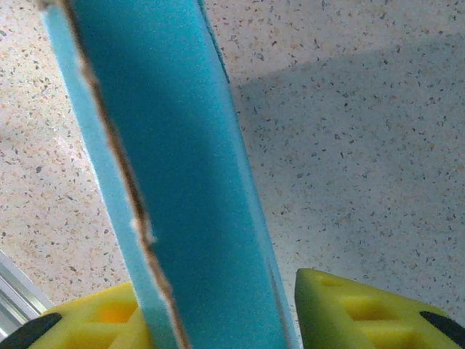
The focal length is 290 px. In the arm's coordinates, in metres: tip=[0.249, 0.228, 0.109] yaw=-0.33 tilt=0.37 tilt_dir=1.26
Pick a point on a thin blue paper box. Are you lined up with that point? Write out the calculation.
Thin blue paper box: pixel (139, 62)
Where the gripper would land: (237, 283)
Error right in the picture ≈ -0.016 m
Error up in the picture ≈ 0.058 m
Picture right, in the arm's axes = (cos(yaw), sin(yaw)) = (cos(-0.33), sin(-0.33)) = (0.946, -0.324)
Picture up, in the arm's axes = (-sin(yaw), cos(yaw)) = (0.324, 0.946)
Move = error right × picture right + error up × picture up = -0.016 × (0.946, -0.324) + 0.058 × (0.324, 0.946) = (0.004, 0.060) m
Goal = tip + move = (0.249, 0.228) + (0.004, 0.060) = (0.253, 0.288) m
Length of the move = √(0.004² + 0.060²) = 0.060 m
Lined up (within 0.02 m)? 0.060 ≥ 0.02, so no
